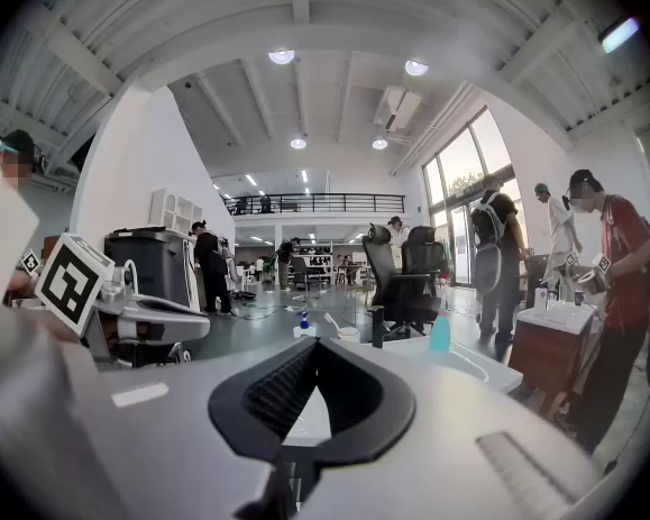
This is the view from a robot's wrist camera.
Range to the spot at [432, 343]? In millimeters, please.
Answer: 569
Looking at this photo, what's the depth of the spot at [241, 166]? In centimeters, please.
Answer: 580.8
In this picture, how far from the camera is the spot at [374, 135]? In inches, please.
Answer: 210.0
